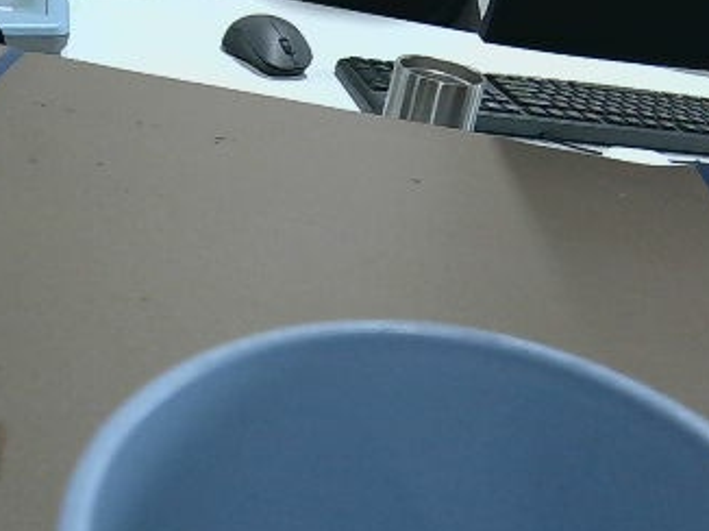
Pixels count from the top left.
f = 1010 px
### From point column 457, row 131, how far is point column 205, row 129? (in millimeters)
The distance is about 157 millimeters.

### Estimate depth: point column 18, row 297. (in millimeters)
Roughly 338 millimeters from the viewpoint.

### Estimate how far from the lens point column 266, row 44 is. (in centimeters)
It's roughly 96.3 centimeters from the lens.

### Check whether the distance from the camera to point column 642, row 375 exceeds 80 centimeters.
no

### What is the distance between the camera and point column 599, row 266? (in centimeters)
46.2 centimeters or so.

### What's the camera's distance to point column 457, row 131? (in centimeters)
58.9 centimeters from the camera.

